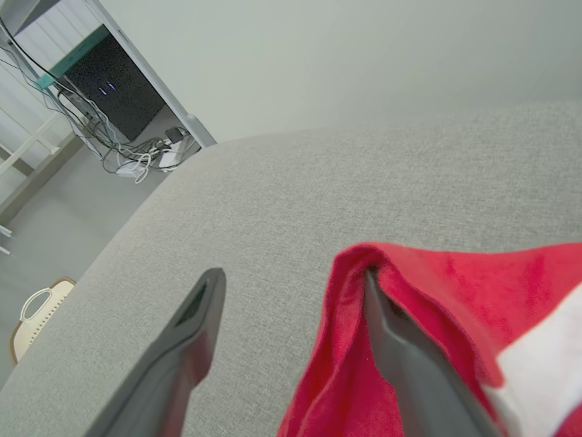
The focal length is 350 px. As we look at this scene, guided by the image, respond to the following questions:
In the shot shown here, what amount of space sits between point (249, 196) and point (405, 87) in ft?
1.508

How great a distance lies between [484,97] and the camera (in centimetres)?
61.4

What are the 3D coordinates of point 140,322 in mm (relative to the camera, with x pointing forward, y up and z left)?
(313, -95, 138)

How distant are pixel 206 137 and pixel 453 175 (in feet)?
3.195

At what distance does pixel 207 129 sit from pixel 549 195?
102.7 centimetres

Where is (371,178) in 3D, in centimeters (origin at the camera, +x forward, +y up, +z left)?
(29.7, 3.3, -6.7)

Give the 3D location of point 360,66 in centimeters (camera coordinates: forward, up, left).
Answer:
(69.4, 28.8, -13.2)

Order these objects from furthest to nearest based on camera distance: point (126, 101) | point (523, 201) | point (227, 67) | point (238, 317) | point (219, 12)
point (126, 101) → point (227, 67) → point (219, 12) → point (238, 317) → point (523, 201)

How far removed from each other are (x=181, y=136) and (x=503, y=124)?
154.6 cm

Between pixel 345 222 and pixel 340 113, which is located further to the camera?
pixel 340 113

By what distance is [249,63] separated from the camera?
0.822 m

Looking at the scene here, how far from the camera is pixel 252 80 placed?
0.857 m

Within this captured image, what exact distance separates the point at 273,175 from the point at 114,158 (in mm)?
1734

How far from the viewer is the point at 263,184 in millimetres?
375

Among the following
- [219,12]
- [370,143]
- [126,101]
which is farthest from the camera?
[126,101]

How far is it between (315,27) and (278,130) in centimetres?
31.7

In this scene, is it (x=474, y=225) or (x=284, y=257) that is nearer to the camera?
(x=474, y=225)

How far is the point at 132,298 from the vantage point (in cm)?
34.9

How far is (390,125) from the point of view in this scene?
0.359 m

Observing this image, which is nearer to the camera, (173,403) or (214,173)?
(173,403)

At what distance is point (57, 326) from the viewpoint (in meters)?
0.406

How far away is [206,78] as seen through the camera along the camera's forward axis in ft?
3.044

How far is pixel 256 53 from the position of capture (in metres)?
0.791
